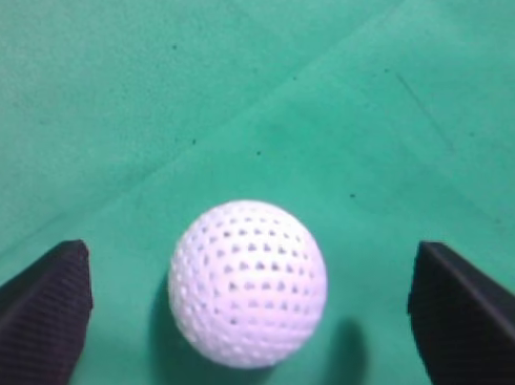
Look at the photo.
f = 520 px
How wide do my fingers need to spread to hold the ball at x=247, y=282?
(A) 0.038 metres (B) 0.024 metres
A
